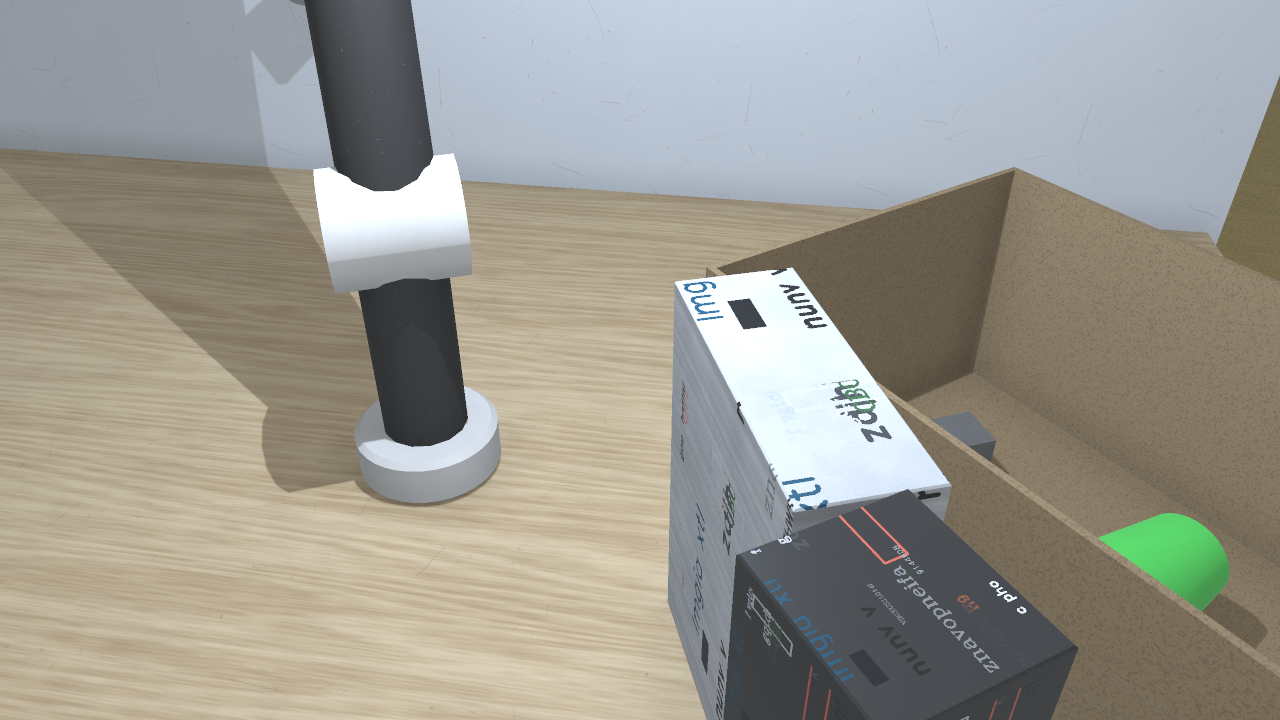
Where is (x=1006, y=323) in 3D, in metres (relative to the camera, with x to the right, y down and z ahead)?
(0.268, -0.027, 0.719)

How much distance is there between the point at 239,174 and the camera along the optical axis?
107.6 centimetres

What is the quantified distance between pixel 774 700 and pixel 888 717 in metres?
0.056

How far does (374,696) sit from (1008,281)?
1.653 feet

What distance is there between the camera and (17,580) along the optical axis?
1.944ft

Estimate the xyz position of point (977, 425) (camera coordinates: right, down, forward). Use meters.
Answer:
(0.226, 0.044, 0.658)

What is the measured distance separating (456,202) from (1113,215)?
0.406 m

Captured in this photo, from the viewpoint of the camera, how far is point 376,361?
61.2 centimetres

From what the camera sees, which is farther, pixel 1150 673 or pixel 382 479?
pixel 382 479

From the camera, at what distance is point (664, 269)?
902 mm

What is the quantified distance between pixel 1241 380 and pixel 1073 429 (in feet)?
0.433

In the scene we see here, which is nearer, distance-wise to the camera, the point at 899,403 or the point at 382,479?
the point at 899,403

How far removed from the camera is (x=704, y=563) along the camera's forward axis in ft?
1.541

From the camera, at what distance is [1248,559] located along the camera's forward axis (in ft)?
1.973

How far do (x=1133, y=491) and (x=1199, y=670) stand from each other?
0.319 metres

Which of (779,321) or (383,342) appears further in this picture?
(383,342)

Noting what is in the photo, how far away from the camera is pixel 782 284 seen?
451 mm

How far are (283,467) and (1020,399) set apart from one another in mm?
533

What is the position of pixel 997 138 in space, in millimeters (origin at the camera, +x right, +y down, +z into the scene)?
(343, -212, 942)

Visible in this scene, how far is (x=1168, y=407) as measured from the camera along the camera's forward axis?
2.056 feet

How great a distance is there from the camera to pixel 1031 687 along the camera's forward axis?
26.8cm

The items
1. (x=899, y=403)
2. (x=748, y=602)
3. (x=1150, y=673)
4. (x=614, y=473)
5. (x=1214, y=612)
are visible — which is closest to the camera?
(x=748, y=602)

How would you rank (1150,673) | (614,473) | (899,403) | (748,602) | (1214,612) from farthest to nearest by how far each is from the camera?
1. (614,473)
2. (1214,612)
3. (899,403)
4. (1150,673)
5. (748,602)
